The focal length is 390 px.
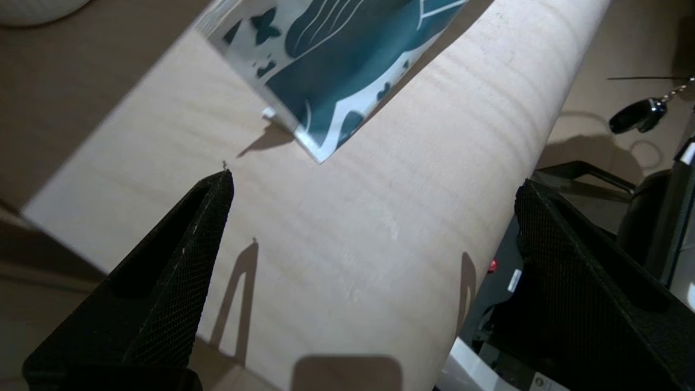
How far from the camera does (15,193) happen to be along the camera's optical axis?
0.186m

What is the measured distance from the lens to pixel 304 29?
0.146 metres

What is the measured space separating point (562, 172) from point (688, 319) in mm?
817

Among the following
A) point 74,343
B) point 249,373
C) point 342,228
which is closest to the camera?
point 74,343

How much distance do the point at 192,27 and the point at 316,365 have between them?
194 mm

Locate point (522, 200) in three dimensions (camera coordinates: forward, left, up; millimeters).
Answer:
(119, -53, -2)

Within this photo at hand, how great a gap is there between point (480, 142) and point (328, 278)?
10.4 cm

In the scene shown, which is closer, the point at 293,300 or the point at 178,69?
the point at 293,300

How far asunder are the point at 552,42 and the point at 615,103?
1.032 metres

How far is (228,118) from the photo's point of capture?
203mm

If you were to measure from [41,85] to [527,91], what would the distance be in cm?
26.3

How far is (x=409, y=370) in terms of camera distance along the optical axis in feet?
0.547

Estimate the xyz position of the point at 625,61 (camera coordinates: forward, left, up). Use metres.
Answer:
(1.095, -0.774, 0.375)

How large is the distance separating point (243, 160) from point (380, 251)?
81mm

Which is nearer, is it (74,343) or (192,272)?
(74,343)

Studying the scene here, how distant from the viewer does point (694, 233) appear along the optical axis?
294mm

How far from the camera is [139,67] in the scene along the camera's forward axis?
0.213m

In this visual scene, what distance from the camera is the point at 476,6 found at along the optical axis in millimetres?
232

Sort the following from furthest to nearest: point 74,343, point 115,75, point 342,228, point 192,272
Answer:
point 115,75, point 342,228, point 192,272, point 74,343

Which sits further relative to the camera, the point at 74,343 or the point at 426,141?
the point at 426,141

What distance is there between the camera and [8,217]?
16.8cm

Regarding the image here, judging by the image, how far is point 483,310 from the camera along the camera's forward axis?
0.676 m

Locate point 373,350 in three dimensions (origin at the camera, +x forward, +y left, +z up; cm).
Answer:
(16.6, -1.1, -6.7)
